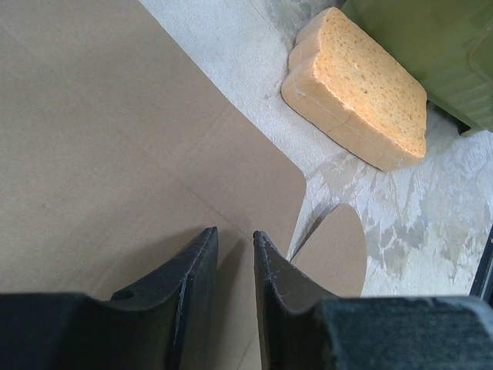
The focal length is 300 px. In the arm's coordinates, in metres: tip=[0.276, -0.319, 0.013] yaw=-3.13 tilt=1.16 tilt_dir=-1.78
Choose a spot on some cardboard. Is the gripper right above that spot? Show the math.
Cardboard: pixel (331, 257)
Spot straight below the gripper: (226, 238)
Error right in the picture: about 0.071 m
Error up in the picture: about -0.009 m
Picture right, in the arm's axes = (cos(yaw), sin(yaw)) = (cos(-3.13), sin(-3.13)) = (-1.000, -0.012)
Picture up, in the arm's axes = (-sin(yaw), cos(yaw)) = (0.012, -1.000)
Move = error right * picture right + error up * picture up = 0.071 * (-1.000, -0.012) + (-0.009) * (0.012, -1.000) = (-0.071, 0.008) m
Goal = tip + move = (0.276, -0.319) + (-0.071, 0.008) = (0.205, -0.311) m
Length of the move = sqrt((-0.071)^2 + 0.008^2) = 0.071 m
Lined up (within 0.02 m)? 0.071 >= 0.02, so no
